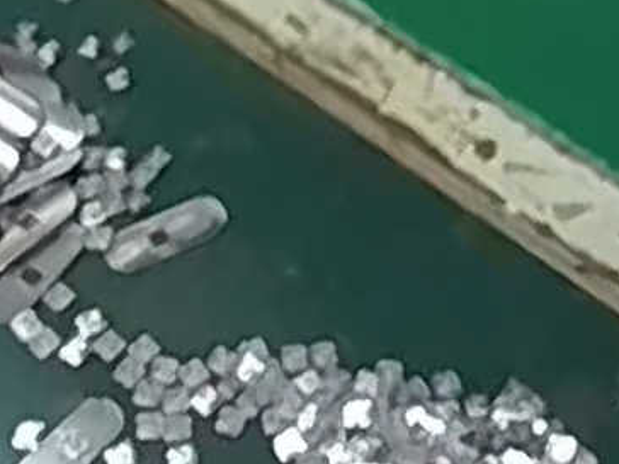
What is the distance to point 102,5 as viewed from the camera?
0.587m

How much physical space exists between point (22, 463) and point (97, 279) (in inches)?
3.13

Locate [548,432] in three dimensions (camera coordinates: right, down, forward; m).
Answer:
(0.090, 0.076, 0.500)

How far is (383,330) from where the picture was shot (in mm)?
518

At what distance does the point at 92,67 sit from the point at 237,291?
0.123m

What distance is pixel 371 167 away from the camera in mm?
553

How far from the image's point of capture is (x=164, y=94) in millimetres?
566

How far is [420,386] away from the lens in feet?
1.666

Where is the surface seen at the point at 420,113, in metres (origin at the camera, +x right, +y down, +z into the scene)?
(0.047, -0.050, 0.564)

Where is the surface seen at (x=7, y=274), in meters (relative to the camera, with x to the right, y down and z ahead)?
(-0.119, 0.017, 0.521)

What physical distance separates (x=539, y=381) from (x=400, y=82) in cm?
14.4

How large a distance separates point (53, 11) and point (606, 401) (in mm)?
288

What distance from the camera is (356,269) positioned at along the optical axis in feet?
1.741

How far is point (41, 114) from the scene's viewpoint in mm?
549

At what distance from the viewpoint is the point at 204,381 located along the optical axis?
0.505 metres

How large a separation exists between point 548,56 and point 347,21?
250 mm

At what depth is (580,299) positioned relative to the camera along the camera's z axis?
531mm

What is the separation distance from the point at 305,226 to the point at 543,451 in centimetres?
13.0
